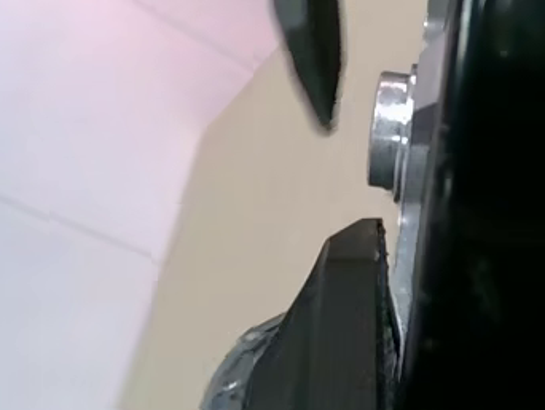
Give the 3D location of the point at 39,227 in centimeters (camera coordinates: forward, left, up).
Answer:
(70.6, 24.6, -2.3)

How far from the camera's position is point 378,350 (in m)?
0.065

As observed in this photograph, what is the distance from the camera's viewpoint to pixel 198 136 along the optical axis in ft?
2.616

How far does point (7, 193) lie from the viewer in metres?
0.693

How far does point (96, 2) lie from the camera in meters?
0.766

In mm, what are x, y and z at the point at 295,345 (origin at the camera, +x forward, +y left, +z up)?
(70, -3, -15)

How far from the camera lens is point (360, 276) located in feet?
0.246

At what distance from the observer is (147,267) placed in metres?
0.766

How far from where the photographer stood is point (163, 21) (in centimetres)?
78.8

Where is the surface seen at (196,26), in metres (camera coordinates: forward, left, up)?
(0.798, 0.093, 0.224)

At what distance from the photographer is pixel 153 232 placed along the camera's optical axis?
2.532 ft

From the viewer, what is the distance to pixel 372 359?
0.064 meters
